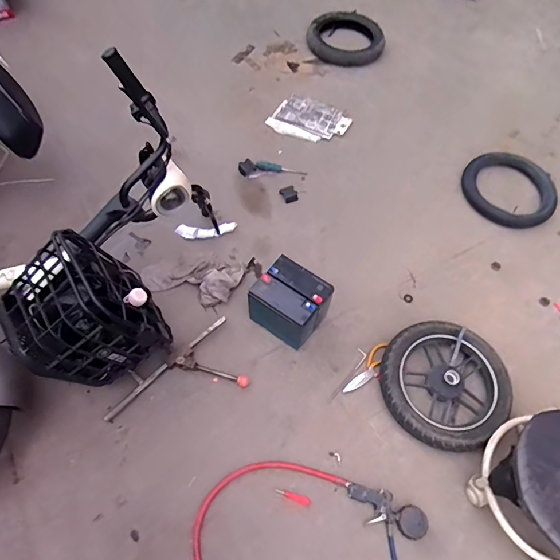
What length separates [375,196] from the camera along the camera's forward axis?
4.806 ft

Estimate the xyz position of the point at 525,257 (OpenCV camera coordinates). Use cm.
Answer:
(81.4, -7.3, 137.1)

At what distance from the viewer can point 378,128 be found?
1663 millimetres

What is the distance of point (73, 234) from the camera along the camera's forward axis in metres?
0.98

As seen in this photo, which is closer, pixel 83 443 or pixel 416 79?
pixel 83 443

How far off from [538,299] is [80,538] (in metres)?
1.41

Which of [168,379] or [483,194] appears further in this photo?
[483,194]

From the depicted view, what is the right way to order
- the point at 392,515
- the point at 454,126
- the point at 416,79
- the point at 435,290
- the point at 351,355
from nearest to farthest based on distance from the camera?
the point at 392,515, the point at 351,355, the point at 435,290, the point at 454,126, the point at 416,79

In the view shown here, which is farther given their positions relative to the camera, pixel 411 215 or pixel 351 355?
pixel 411 215

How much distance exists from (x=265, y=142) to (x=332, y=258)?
592 mm

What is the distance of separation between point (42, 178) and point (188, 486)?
122.1 centimetres

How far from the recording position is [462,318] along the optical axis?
1263 mm

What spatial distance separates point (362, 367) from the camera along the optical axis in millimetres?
1144

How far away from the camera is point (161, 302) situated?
1.24 meters

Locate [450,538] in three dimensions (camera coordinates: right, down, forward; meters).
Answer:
(0.398, 0.604, 0.937)

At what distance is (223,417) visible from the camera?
1067mm

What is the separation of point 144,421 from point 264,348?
363 millimetres

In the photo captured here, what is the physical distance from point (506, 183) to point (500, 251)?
0.935ft

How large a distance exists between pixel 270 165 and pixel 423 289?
69.4 centimetres

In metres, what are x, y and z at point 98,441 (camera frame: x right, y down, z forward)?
(-0.446, 0.397, 1.019)

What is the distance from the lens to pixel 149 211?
1154 mm

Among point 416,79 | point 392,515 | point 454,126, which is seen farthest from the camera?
point 416,79

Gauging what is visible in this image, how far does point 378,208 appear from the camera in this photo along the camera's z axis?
4.722 ft
